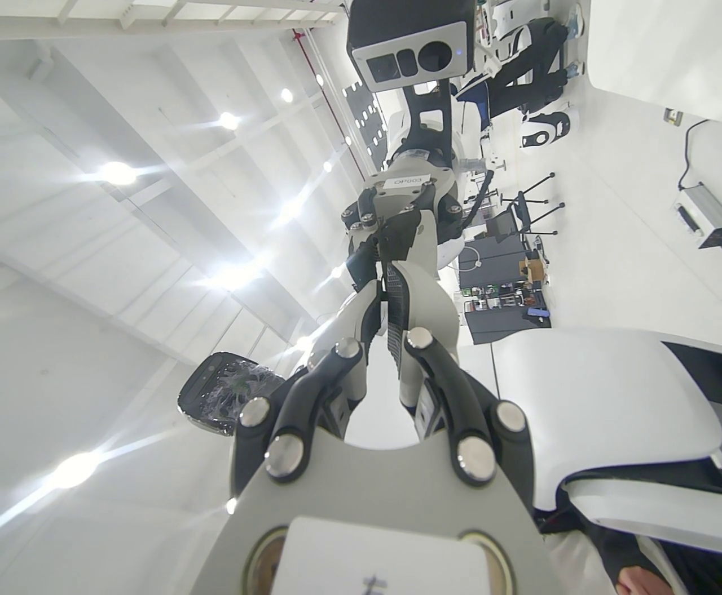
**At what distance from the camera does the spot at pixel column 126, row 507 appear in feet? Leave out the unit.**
11.5

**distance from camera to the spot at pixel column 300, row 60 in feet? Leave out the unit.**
20.4

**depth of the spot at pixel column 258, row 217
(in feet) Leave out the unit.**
17.0

